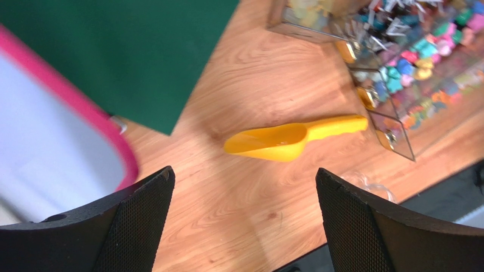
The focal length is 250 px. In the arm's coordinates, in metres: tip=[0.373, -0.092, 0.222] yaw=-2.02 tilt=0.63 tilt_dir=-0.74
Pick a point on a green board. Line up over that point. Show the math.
Green board: at (130, 47)
Spot straight below the gripper: (214, 111)
Offset right in the picture: about -0.097 m
Offset up in the picture: about 0.082 m
Picture right, in the arm's axes = (cos(yaw), sin(yaw)) = (cos(-2.02), sin(-2.02)) = (-0.434, -0.901)
Picture up, in the arm's axes = (-sin(yaw), cos(yaw)) = (0.901, -0.434)
Move = offset right * picture right + offset up * picture up = -0.097 * (-0.434, -0.901) + 0.082 * (0.901, -0.434) = (0.116, 0.052) m
Goal = tip + move = (0.373, -0.092) + (0.116, 0.052) = (0.489, -0.040) m
Distance to move = sqrt(0.116^2 + 0.052^2) = 0.127 m
Lined up already (within 0.02 m)? 0.127 >= 0.02, so no
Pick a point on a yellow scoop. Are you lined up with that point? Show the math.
Yellow scoop: at (274, 144)
Spot straight below the gripper: (214, 111)
Offset right in the picture: about 0.070 m
Offset up in the picture: about -0.033 m
Picture right, in the arm's axes = (cos(yaw), sin(yaw)) = (cos(-2.02), sin(-2.02)) = (-0.434, -0.901)
Picture up, in the arm's axes = (-sin(yaw), cos(yaw)) = (0.901, -0.434)
Move = offset right * picture right + offset up * picture up = 0.070 * (-0.434, -0.901) + (-0.033) * (0.901, -0.434) = (-0.060, -0.049) m
Goal = tip + move = (0.373, -0.092) + (-0.060, -0.049) = (0.313, -0.141) m
Distance to move = sqrt((-0.060)^2 + (-0.049)^2) = 0.077 m
Lined up (within 0.02 m)? 0.077 >= 0.02, so no
